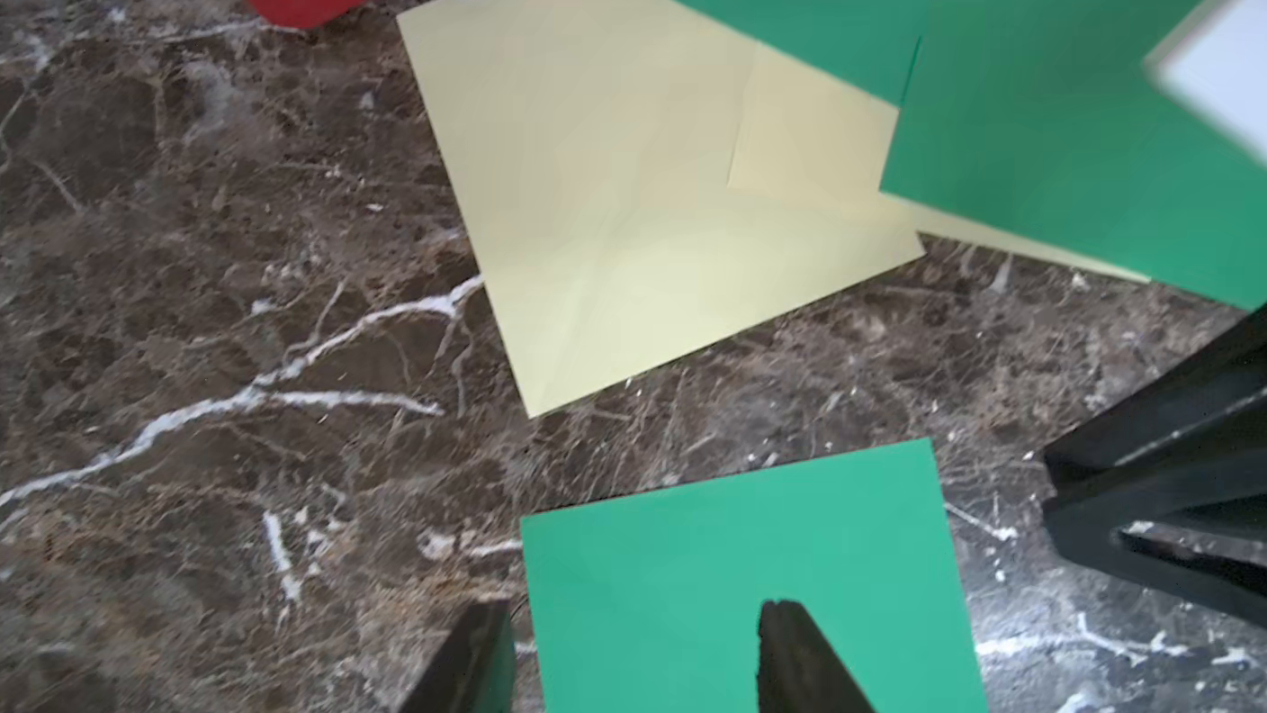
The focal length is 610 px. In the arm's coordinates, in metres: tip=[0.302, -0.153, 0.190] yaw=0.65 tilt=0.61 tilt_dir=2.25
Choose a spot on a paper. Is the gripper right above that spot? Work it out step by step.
Paper: at (582, 83)
Where the gripper would land: (641, 465)
Error right in the picture ≈ -0.027 m
Error up in the picture ≈ 0.170 m
Picture right, in the arm's axes = (cos(yaw), sin(yaw)) = (cos(0.65), sin(0.65)) = (0.796, 0.605)
Picture up, in the arm's axes = (-sin(yaw), cos(yaw)) = (-0.605, 0.796)
Move = error right × picture right + error up × picture up = -0.027 × (0.796, 0.605) + 0.170 × (-0.605, 0.796) = (-0.124, 0.119) m
Target = tip + move = (0.302, -0.153) + (-0.124, 0.119) = (0.178, -0.034) m
Length of the move = √((-0.124)² + 0.119²) = 0.172 m
Lined up (within 0.02 m)? 0.172 ≥ 0.02, so no
